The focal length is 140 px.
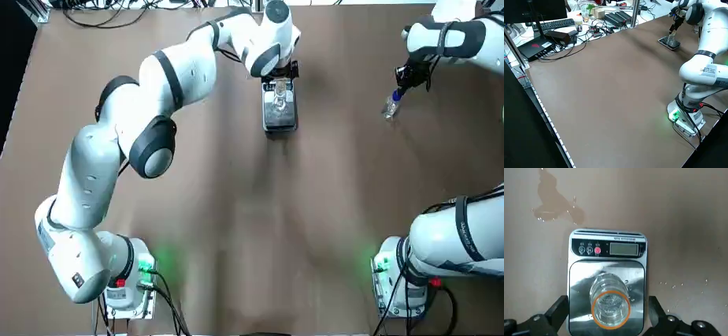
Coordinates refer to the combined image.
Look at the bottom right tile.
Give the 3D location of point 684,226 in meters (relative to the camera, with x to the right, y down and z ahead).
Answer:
(0.148, -0.059, 0.294)

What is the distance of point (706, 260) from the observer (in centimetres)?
30.0

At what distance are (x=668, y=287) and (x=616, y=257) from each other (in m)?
0.135

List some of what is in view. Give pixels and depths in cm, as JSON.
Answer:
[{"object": "electronic balance", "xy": [608, 252], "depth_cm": 25.6}]

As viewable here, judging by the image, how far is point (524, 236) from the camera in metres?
0.262

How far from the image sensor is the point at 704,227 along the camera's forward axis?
0.299 metres

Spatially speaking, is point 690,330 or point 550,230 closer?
point 690,330

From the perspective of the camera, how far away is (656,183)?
28.7 centimetres

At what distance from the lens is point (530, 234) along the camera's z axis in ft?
0.863

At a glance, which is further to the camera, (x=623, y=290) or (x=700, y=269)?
(x=700, y=269)

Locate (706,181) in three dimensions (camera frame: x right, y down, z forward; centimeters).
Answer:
(19.9, -16.1, 29.8)

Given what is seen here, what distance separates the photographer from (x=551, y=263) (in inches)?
10.53

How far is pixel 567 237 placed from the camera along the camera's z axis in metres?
0.270

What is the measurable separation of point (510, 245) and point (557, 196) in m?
0.133

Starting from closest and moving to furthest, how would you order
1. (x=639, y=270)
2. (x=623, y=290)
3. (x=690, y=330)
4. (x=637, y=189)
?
1. (x=690, y=330)
2. (x=623, y=290)
3. (x=639, y=270)
4. (x=637, y=189)

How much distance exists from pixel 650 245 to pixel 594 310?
6.88 inches

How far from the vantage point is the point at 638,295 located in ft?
0.812

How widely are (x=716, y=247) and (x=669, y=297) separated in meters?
0.156
